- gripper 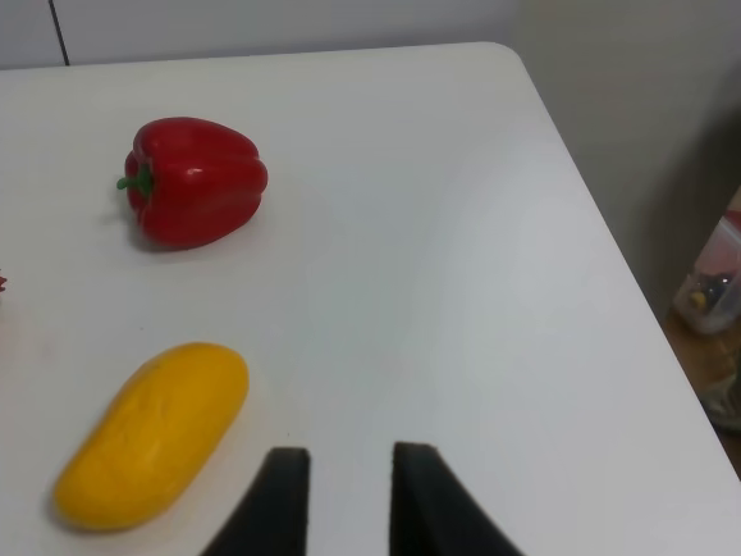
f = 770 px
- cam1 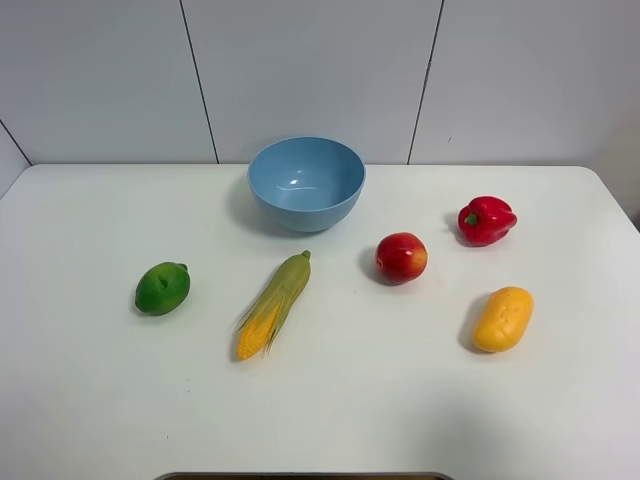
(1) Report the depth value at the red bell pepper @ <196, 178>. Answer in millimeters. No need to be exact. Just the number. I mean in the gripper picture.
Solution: 485
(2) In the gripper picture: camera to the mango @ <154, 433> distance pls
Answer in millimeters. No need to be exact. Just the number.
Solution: 384
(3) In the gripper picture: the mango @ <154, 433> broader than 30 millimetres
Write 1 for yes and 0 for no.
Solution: 1
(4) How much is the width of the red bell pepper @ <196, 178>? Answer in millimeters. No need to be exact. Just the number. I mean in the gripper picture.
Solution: 91
